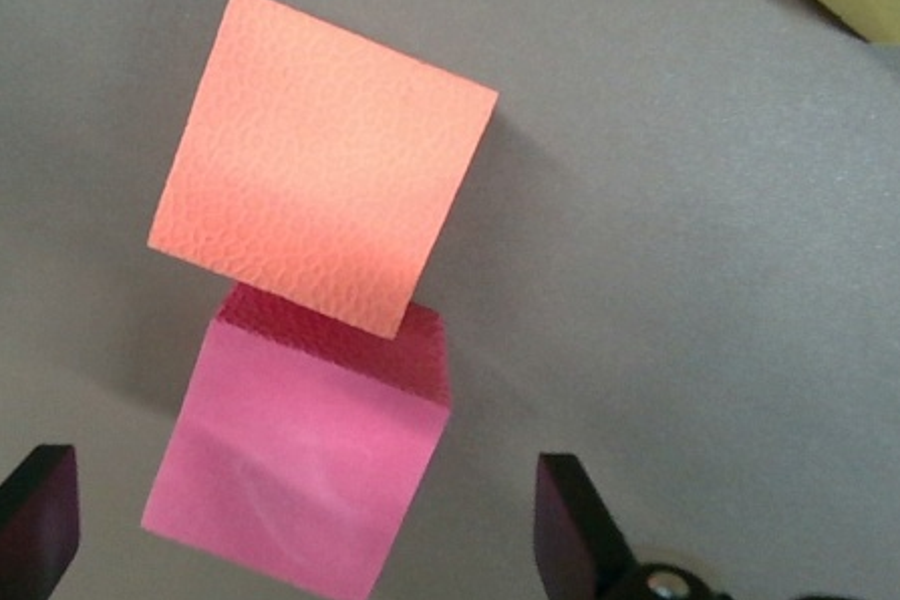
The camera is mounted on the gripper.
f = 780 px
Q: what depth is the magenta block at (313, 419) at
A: 18cm.
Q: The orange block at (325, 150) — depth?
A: 17cm.
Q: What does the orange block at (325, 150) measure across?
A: 6cm.
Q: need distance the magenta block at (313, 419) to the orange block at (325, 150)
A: 6cm.
